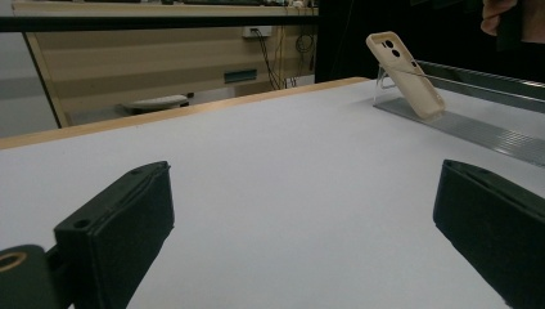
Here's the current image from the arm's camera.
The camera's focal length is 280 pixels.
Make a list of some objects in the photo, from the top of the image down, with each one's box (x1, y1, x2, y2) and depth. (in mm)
beige phone case: [366, 32, 445, 118]; 491 mm
clear acrylic rack: [374, 61, 545, 167]; 377 mm

